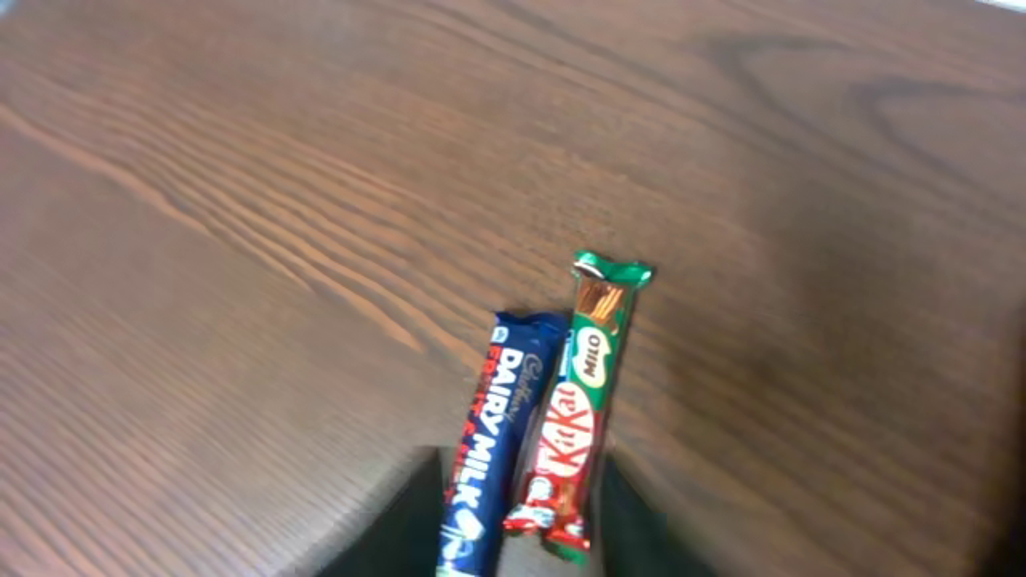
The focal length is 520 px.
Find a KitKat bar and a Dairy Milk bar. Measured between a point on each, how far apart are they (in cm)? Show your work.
KitKat bar: pixel (579, 407), depth: about 23.8 cm
Dairy Milk bar: pixel (492, 441), depth: about 23.4 cm
Difference in the image plane: about 4.2 cm
Depth difference = 23.8 - 23.4 = 0.4 cm
Total distance = sqrt(difference in the image plane^2 + depth difference^2) = sqrt(4.2^2 + 0.4^2) = 4.2 cm
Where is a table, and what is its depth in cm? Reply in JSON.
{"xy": [241, 241], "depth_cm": 31.2}
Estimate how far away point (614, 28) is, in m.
0.340
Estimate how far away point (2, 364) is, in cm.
30.0
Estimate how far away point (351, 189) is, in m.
0.316
